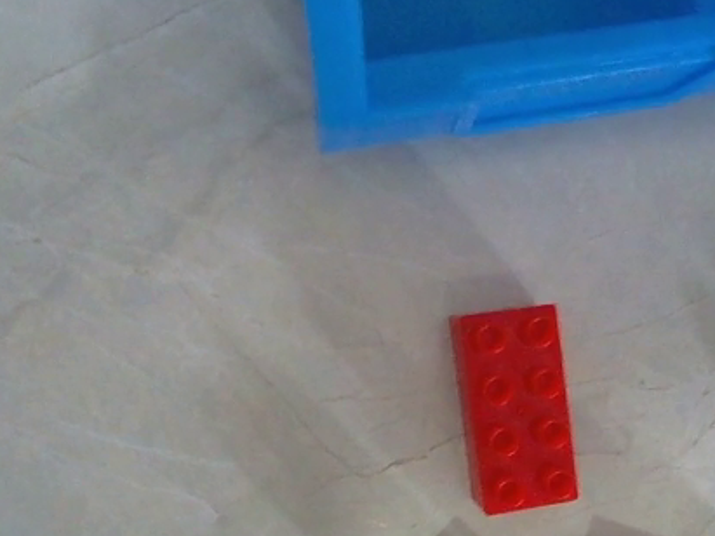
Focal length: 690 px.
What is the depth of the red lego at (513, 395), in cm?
21.6
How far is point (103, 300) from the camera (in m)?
0.213
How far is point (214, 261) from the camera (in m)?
0.218
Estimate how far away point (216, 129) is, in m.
0.217
